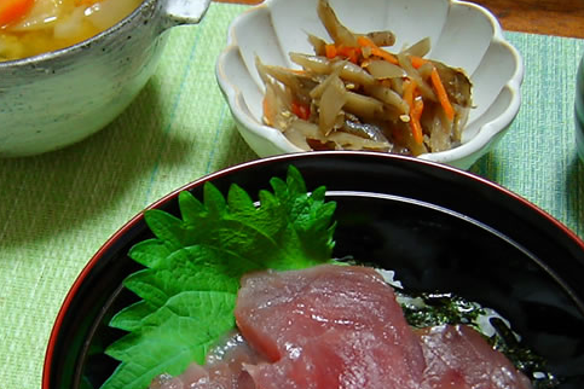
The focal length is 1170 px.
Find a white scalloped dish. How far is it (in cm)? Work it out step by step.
Pixel: (374, 12)
Opposite edges: (229, 39), (521, 61)
Span in the image = sqrt((521 - 229)^2 + (61 - 39)^2) = 293 px
True span ≈ 9.2 cm
Distance = focal length * true span / span in the image = 1170 * 9.2 / 293 = 36.7 cm
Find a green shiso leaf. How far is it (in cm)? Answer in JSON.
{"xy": [207, 276], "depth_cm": 29.5}
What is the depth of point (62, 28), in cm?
34.8
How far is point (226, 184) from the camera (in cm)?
29.2
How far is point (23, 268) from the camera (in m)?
0.340
